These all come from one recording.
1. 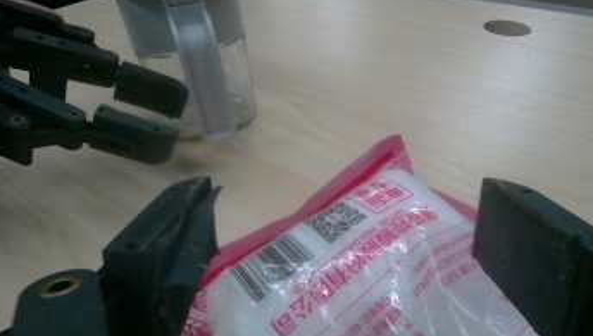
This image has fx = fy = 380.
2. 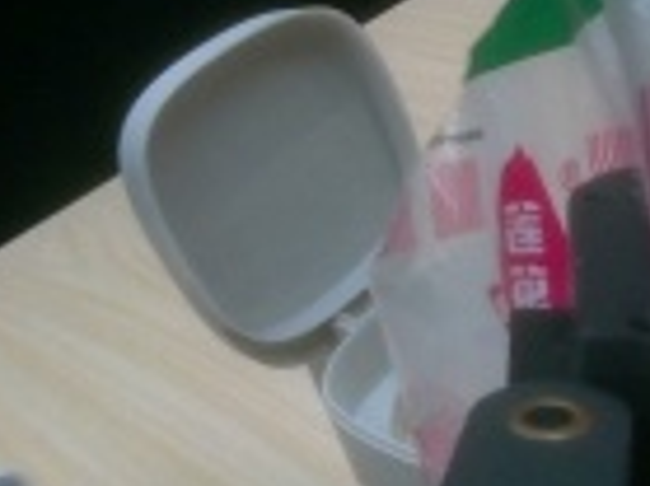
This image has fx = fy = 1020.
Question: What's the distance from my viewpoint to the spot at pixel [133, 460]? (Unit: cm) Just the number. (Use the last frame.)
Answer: 42.9

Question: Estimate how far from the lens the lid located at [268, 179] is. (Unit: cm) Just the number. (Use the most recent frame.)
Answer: 26.0

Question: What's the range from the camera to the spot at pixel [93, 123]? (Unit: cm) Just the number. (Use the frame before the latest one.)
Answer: 18.6

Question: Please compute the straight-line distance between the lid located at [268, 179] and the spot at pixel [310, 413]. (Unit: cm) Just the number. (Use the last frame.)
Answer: 17.1

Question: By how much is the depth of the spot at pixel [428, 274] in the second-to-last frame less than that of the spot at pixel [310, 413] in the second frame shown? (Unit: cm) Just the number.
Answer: 27.8

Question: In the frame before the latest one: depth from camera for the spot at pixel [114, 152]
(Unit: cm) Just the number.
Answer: 20.0

